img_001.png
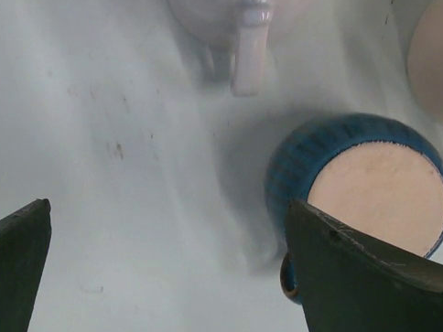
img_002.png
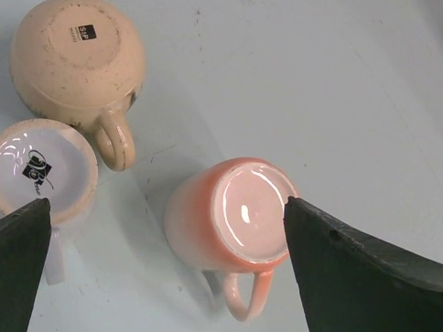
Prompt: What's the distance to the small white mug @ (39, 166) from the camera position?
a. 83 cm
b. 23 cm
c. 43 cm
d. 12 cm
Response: b.

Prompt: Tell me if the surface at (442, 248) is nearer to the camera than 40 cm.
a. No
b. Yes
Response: a.

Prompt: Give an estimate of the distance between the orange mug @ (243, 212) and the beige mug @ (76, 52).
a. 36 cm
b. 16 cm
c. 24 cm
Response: b.

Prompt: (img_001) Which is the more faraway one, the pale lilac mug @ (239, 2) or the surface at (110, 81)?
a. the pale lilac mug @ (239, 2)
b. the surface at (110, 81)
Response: b.

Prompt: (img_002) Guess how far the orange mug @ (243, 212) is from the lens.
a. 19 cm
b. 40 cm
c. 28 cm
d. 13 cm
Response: c.

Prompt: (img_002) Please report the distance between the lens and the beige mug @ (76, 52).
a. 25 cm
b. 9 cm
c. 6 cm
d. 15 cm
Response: a.

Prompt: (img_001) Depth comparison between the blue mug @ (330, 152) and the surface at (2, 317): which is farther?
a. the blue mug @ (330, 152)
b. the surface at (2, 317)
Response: a.

